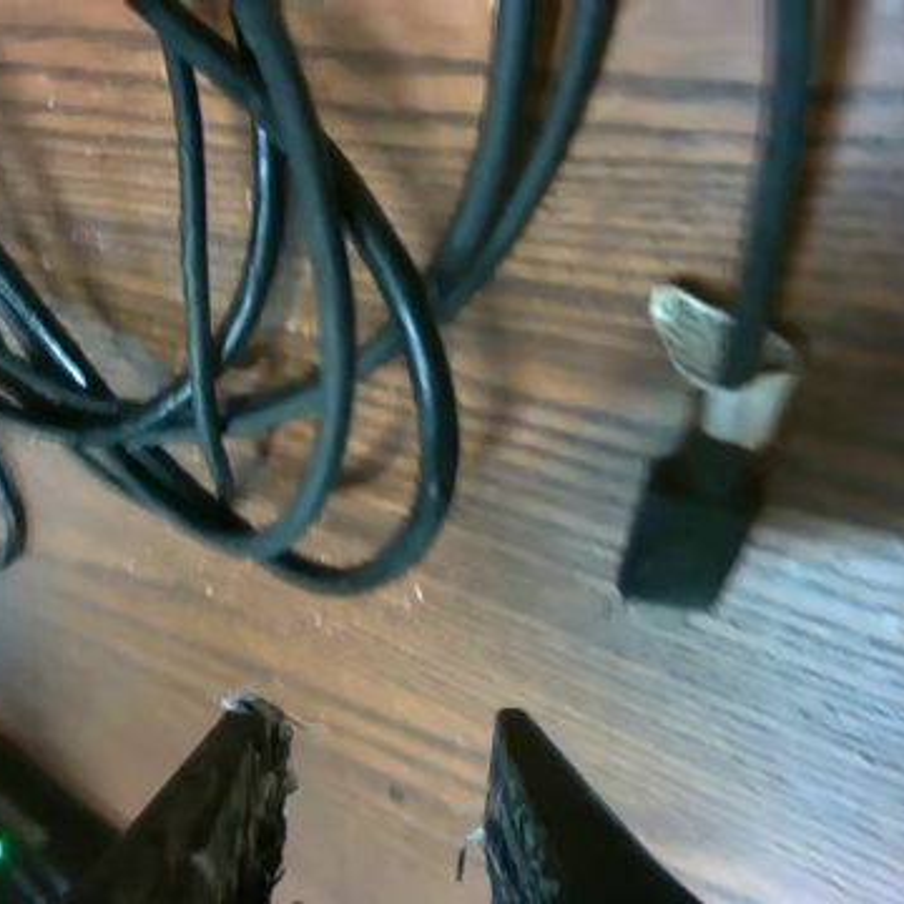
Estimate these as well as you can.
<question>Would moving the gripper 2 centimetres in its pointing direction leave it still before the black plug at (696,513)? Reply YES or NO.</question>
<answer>NO</answer>
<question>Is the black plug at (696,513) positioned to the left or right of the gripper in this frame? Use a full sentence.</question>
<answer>To bring the tool in line with the black plug at (696,513), nudge it right.</answer>
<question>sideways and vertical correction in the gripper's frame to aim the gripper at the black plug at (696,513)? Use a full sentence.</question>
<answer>To line the gripper up with the black plug at (696,513) in its own frame, it should move 3.4 centimetres right and 2.6 centimetres up.</answer>
